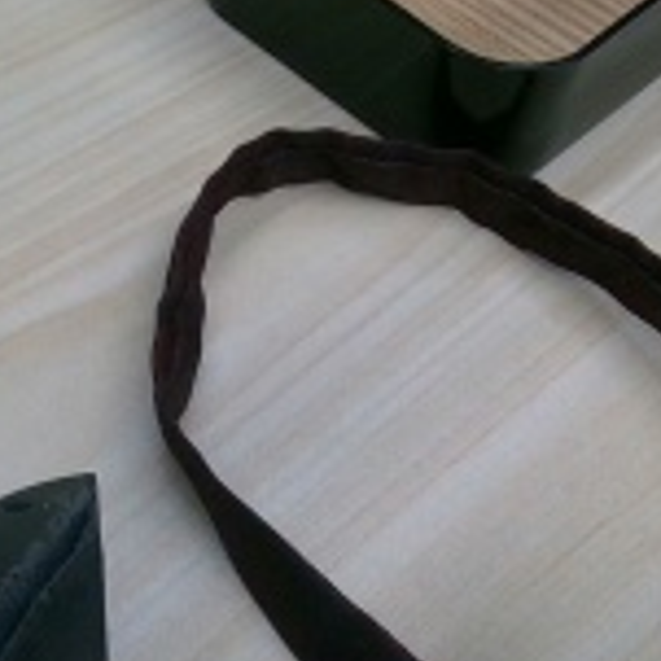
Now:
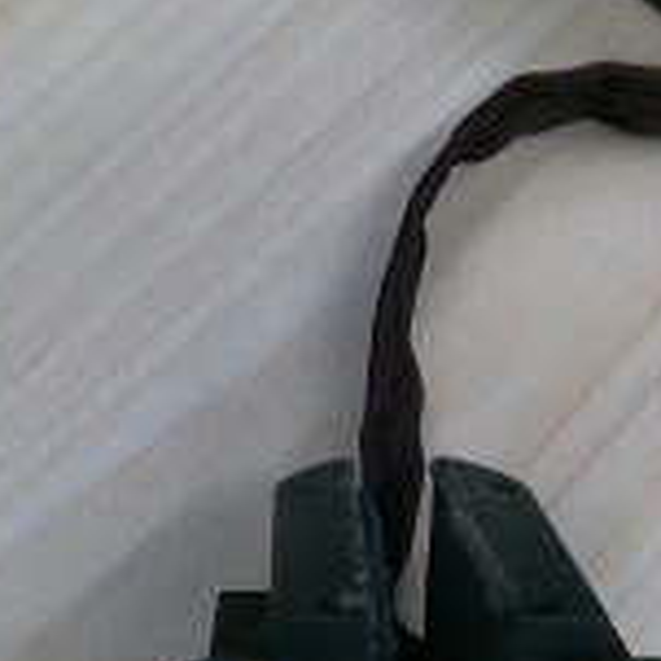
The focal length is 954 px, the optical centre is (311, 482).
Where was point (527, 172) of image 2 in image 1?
[287, 207]
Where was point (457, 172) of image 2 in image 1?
[241, 201]
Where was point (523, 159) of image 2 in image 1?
[285, 199]
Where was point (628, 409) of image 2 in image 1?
[342, 337]
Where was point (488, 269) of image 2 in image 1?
[257, 254]
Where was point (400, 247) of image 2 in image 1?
[199, 229]
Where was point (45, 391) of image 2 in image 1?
out of view
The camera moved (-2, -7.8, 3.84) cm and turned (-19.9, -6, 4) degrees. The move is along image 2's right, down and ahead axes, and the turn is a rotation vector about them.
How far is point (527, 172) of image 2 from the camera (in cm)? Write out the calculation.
Same point in image 1: (287, 207)
Lens distortion: small
With the camera's turn undone = (287, 207) rotated by (19.9, 6, -4) degrees = (357, -212)
Disparity in y = -212 − 172 = -384 px
Pixels from centre = -212 − 482 = -694 px
Depth = (focal length × move down − pixels from centre × move ahead) ÷ disparity = (954 × (-7.8) − (-694) × 3.84) ÷ (-384) = (-7441.2 − (-2664.96)) ÷ (-384) = -4776.24 ÷ (-384) = 12.4 cm
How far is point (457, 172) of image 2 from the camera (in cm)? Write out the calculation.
Same point in image 1: (241, 201)
Lens distortion: small
With the camera's turn undone = (241, 201) rotated by (19.9, 6, -4) degrees = (302, -214)
Disparity in y = -214 − 172 = -386 px
Pixels from centre = -214 − 482 = -696 px
Depth = (focal length × move down − pixels from centre × move ahead) ÷ disparity = (954 × (-7.8) − (-696) × 3.84) ÷ (-386) = (-7441.2 − (-2672.64)) ÷ (-386) = -4768.56 ÷ (-386) = 12.4 cm
